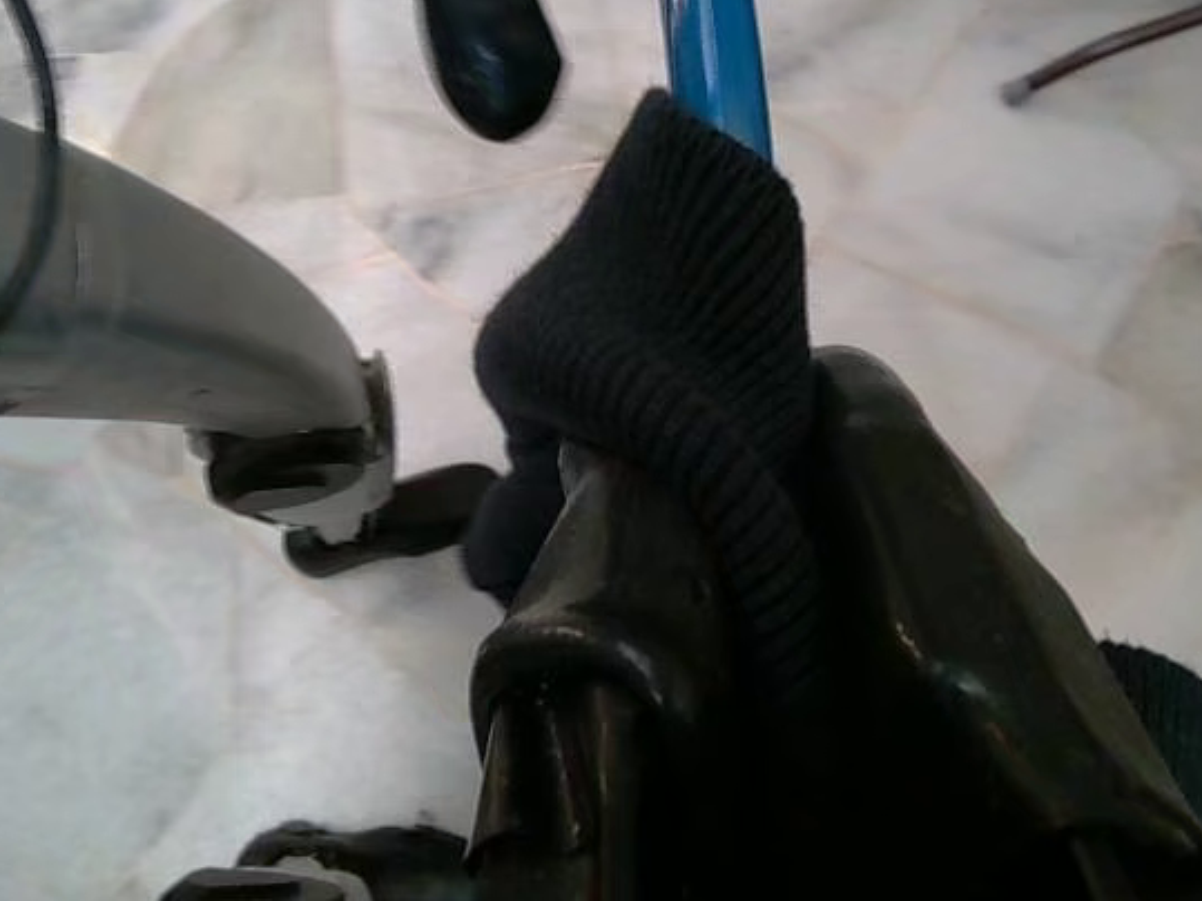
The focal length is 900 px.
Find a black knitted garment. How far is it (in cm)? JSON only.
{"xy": [650, 344], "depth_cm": 6.8}
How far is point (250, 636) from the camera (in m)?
0.747
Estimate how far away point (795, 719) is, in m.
0.060
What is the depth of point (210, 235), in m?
0.329
